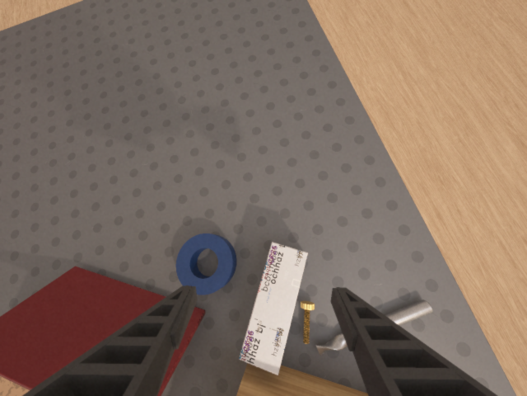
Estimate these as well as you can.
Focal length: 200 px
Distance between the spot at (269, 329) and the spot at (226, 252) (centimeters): 8.5
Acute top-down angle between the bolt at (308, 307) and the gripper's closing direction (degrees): 85
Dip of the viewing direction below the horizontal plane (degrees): 75
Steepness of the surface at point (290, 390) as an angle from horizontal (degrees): 90
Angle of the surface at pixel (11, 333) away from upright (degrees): 39
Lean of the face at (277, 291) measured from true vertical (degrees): 90
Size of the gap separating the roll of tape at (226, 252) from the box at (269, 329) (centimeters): 3.5
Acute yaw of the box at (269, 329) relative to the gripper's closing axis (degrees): 74
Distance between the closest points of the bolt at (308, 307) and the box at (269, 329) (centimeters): 0.8
